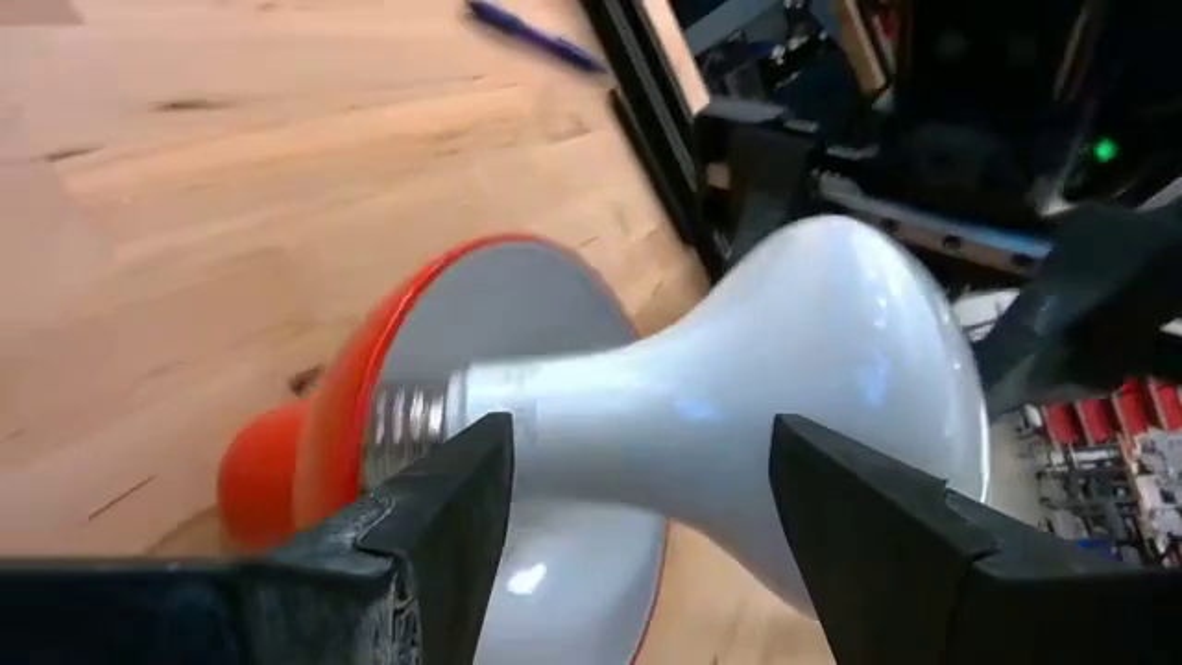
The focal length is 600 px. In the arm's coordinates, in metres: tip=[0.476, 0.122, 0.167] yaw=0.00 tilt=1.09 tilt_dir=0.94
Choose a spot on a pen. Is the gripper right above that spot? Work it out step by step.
Pen: at (560, 47)
Going straight down, the gripper lands at: (565, 461)
Error right in the picture ≈ 0.121 m
Error up in the picture ≈ 0.352 m
Picture right, in the arm's axes = (cos(yaw), sin(yaw)) = (cos(0.00), sin(0.00)) = (1.000, 0.000)
Picture up, in the arm's axes = (-sin(yaw), cos(yaw)) = (0.000, 1.000)
Move = error right × picture right + error up × picture up = 0.121 × (1.000, 0.000) + 0.352 × (0.000, 1.000) = (0.121, 0.352) m
New position = tip + move = (0.476, 0.122) + (0.121, 0.352) = (0.597, 0.474) m
Distance to move = √(0.121² + 0.352²) = 0.372 m
Lined up (within 0.02 m)? 0.372 ≥ 0.02, so no
